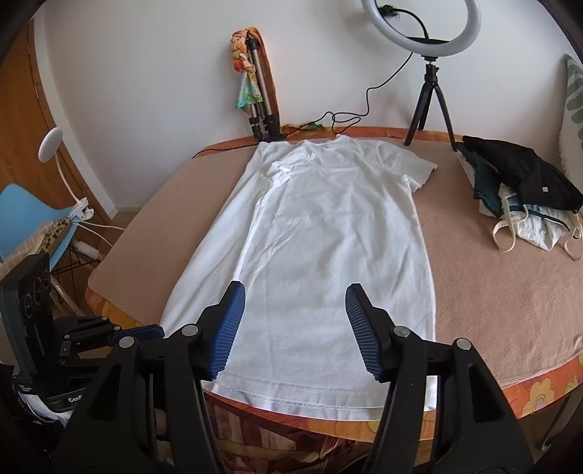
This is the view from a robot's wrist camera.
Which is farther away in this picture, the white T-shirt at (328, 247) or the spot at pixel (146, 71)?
Depth comparison of the white T-shirt at (328, 247) and the spot at pixel (146, 71): the farther is the spot at pixel (146, 71).
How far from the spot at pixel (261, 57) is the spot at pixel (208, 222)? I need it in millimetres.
The 3D distance between the spot at pixel (208, 222) and the spot at pixel (261, 57) comes to 436 millimetres.
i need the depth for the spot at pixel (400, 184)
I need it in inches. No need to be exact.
From the viewpoint of this photo, the spot at pixel (400, 184) is 12 inches away.
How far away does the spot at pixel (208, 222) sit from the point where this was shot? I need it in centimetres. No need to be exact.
The distance from the camera to the spot at pixel (208, 222) is 38 centimetres.
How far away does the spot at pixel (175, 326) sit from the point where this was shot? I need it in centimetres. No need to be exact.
From where the picture was taken, the spot at pixel (175, 326) is about 24 centimetres away.
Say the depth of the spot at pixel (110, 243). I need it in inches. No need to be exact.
The spot at pixel (110, 243) is at a depth of 45 inches.
